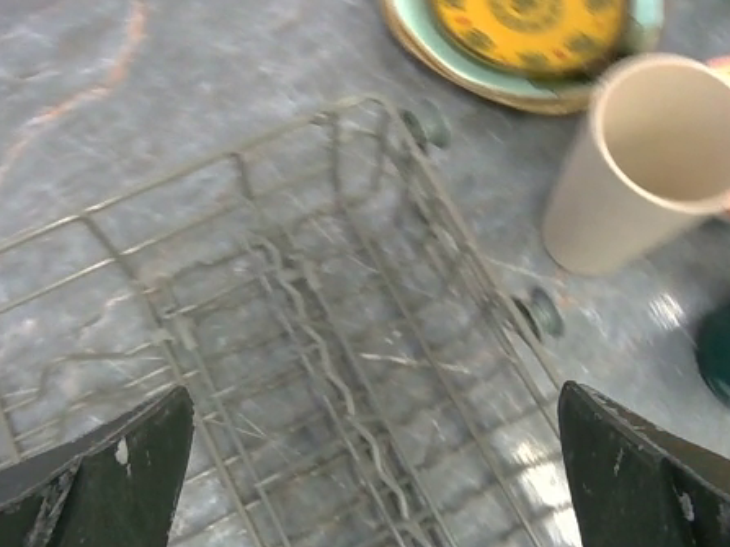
Which one is deeper in the image, the spot at pixel (22, 469) or the spot at pixel (276, 253)?
The spot at pixel (276, 253)

Identify the one closer to the camera: the spot at pixel (538, 165) or the spot at pixel (413, 155).
The spot at pixel (413, 155)

What distance separates the spot at pixel (449, 44) from the camera? I need it in centimeters. Say it as you would aloud.
Forty-five centimetres

Give me the depth of the spot at pixel (449, 410). I need it in centimeters. Say it as you would aloud.
Thirty-nine centimetres

depth of the spot at pixel (431, 67)
I need it in centimeters. Say it as you would aloud.
Forty-five centimetres

Could you tell me how far apart the spot at pixel (538, 165) and the spot at pixel (22, 469) really are? I need it in centimeters. Say it as you would aloud.
Forty-one centimetres

How far is it from the spot at pixel (413, 155) over to the spot at pixel (449, 410)? I need it in centimeters. Say it as you would aloud.
Sixteen centimetres

